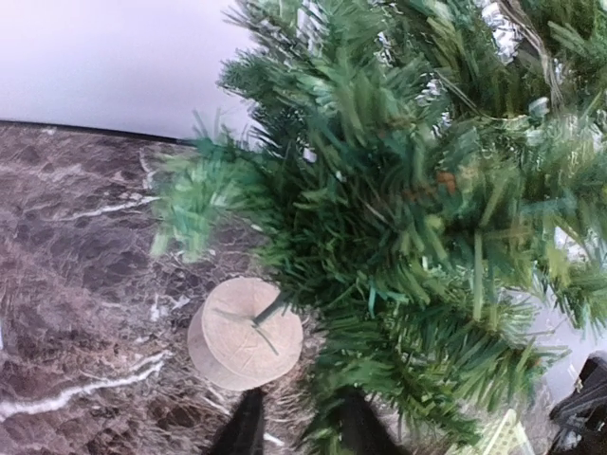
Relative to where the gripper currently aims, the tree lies 3 centimetres to the right and 5 centimetres up.
